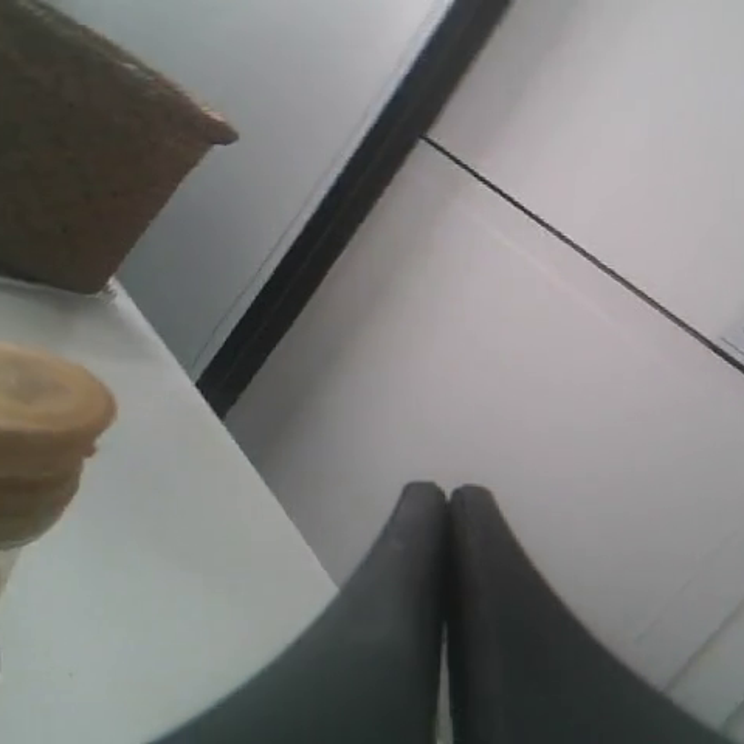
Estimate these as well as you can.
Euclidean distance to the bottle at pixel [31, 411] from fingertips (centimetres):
9
